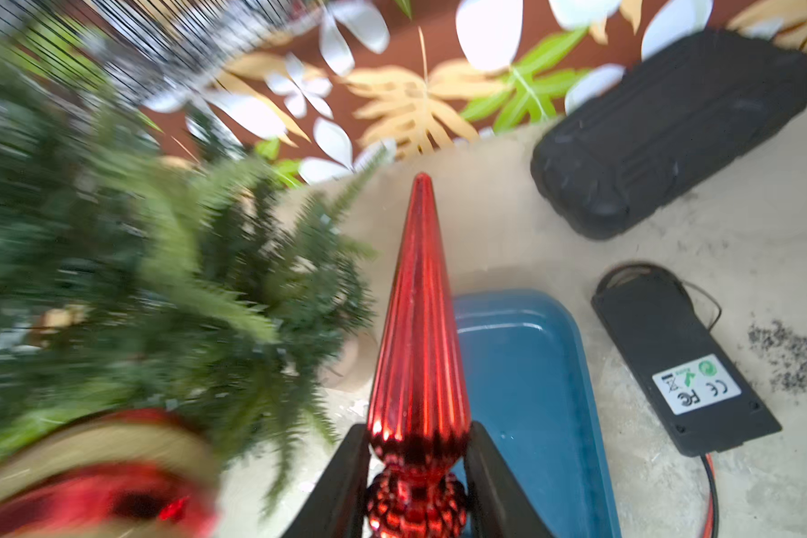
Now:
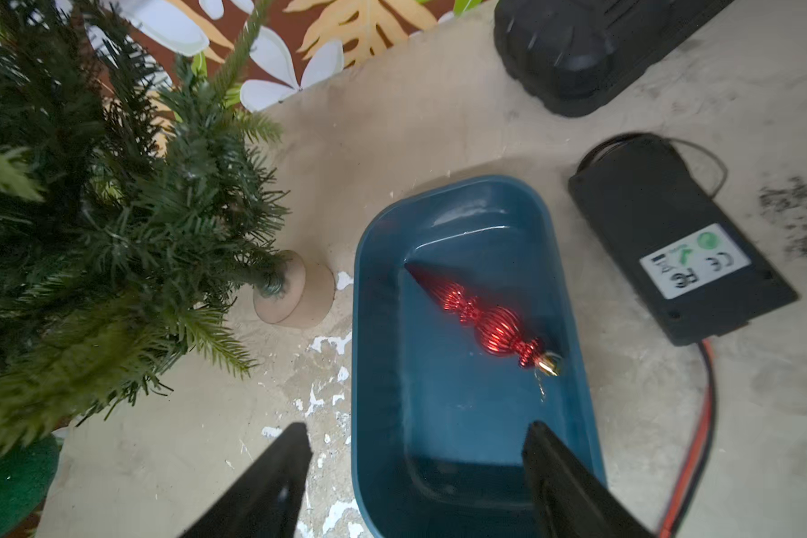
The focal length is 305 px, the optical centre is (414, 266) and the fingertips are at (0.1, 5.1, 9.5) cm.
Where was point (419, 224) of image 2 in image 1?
[461, 315]
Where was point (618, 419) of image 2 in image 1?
[633, 515]
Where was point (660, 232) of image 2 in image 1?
[668, 356]
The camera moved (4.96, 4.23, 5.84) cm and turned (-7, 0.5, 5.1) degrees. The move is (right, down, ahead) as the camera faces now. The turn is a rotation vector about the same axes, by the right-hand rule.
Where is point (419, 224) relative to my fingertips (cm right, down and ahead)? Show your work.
In image 1: (461, 315)
Lens distortion: small, but non-square pixels can throw off triangulation
Depth by eye ≈ 30.0 cm
Right of the camera ≈ 0.5 cm
Down from the camera ≈ -3.9 cm
Offset = (right, down, depth) − fingertips = (0.5, -3.9, 30.0) − (0.1, 5.1, 9.5) = (0.4, -9.0, 20.5) cm
Between the fingers? no
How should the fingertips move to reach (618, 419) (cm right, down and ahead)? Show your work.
In image 1: (633, 515)
Lens distortion: small, but non-square pixels can throw off triangulation
Depth by eye ≈ 21.9 cm
Right of the camera ≈ 14.7 cm
Down from the camera ≈ 10.2 cm
Offset = (right, down, depth) − fingertips = (14.7, 10.2, 21.9) − (0.1, 5.1, 9.5) = (14.6, 5.1, 12.4) cm
Between the fingers? no
